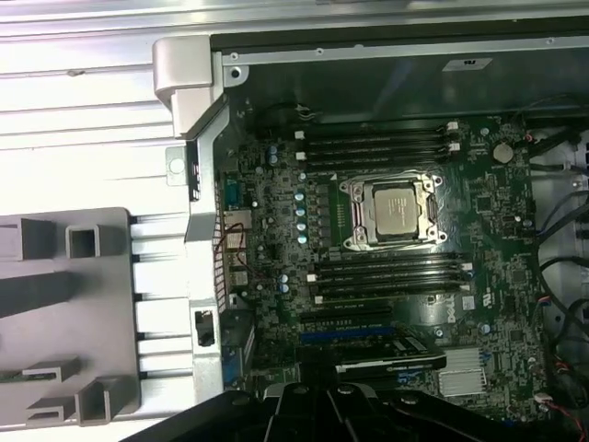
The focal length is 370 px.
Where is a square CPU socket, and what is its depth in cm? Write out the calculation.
Location: (396, 204)
Opposite edges: (395, 188), (397, 234)
Size in pixels = √((397 − 395)² + (234 − 188)²) = 46 px
True size ≈ 4.5 cm
Depth = focal length × true size ÷ size in pixels = 370 × 4.5 ÷ 46 = 36.2 cm
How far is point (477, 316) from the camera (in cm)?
35.8
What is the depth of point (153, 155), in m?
0.38
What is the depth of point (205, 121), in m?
0.22
